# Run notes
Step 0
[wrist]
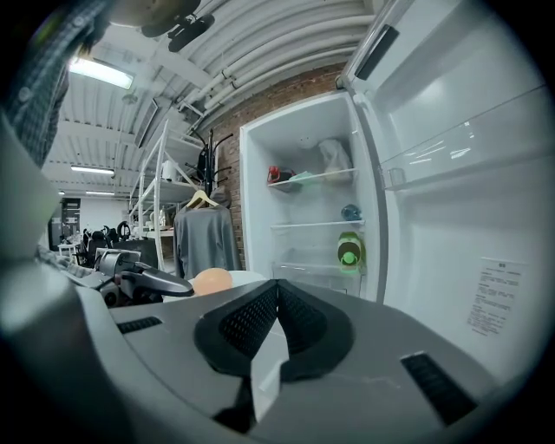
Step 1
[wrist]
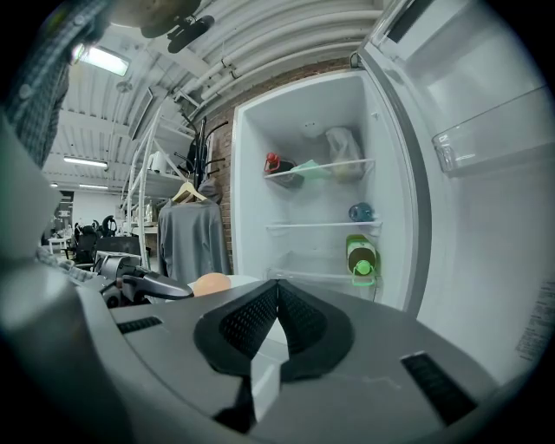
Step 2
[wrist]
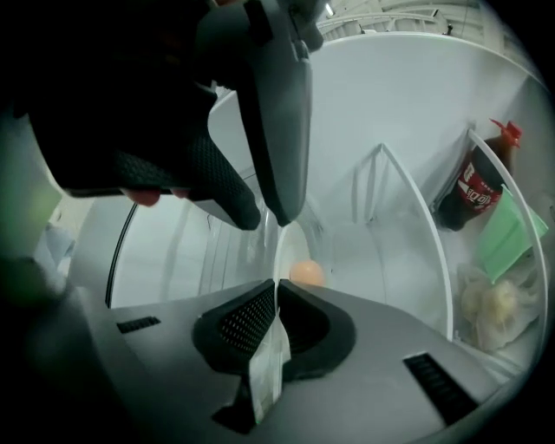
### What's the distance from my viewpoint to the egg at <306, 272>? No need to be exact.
Roughly 0.14 m

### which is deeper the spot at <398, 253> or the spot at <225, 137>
The spot at <398, 253>

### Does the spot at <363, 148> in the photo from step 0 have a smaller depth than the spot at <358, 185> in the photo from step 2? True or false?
False

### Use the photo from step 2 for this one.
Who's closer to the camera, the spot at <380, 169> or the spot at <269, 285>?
The spot at <269, 285>

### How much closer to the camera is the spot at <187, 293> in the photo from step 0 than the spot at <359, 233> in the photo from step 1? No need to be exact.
0.45 m

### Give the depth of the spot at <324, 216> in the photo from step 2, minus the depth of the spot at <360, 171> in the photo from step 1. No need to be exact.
-0.10 m

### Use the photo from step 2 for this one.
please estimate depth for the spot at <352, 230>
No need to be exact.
Roughly 0.38 m

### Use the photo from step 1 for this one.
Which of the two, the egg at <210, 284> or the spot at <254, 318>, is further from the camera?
The egg at <210, 284>

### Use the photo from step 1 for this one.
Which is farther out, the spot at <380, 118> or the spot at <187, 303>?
The spot at <380, 118>

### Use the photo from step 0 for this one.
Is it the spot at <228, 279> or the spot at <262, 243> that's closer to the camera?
The spot at <228, 279>

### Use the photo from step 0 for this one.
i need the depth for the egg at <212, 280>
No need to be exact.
Roughly 0.16 m

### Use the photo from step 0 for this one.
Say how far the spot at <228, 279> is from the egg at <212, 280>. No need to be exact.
Roughly 0.02 m

